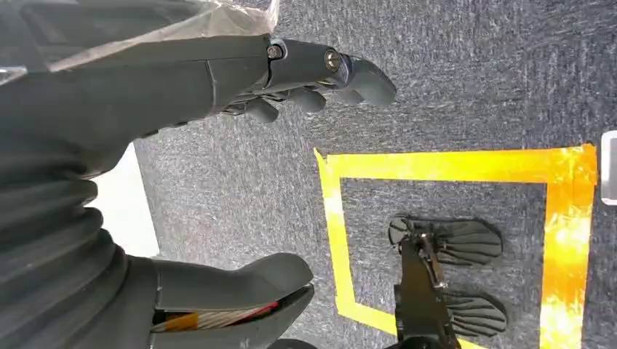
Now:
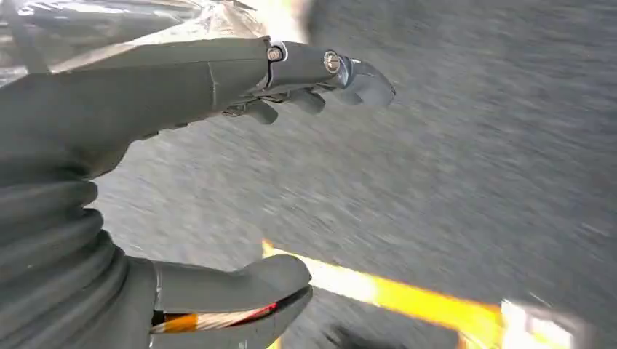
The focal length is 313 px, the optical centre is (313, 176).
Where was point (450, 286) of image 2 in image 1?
[520, 137]
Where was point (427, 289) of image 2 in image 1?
[493, 148]
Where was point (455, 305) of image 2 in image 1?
[529, 157]
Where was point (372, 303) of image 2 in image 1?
[433, 181]
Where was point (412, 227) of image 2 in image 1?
[463, 82]
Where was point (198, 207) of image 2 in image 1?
[246, 137]
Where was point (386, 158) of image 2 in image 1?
[418, 13]
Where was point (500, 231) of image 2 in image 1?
[577, 49]
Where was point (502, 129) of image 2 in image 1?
out of view
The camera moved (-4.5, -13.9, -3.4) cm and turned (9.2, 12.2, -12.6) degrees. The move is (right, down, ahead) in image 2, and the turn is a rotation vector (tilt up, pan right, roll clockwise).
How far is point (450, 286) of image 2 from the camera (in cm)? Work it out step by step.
In image 1: (520, 137)
Lens distortion: small
Corrected for the turn = (520, 137) rotated by (-9.2, -12.2, 12.6) degrees = (434, 223)
Shift in y = 223 - 286 = -63 px
Pixels from centre = 223 - 176 = 47 px
Depth = (focal length * move down - pixels from centre * move ahead) / shift = (313 * (-13.9) - 47 * (-3.4)) / (-63) = (-4350.7 - (-159.8)) / (-63) = -4190.9 / (-63) = 66.5 cm
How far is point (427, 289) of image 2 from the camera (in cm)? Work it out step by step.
In image 1: (493, 148)
Lens distortion: small
Corrected for the turn = (493, 148) rotated by (-9.2, -12.2, 12.6) degrees = (411, 228)
Shift in y = 228 - 289 = -61 px
Pixels from centre = 228 - 176 = 52 px
Depth = (focal length * move down - pixels from centre * move ahead) / shift = (313 * (-13.9) - 52 * (-3.4)) / (-61) = (-4350.7 - (-176.8)) / (-61) = -4173.9 / (-61) = 68.4 cm
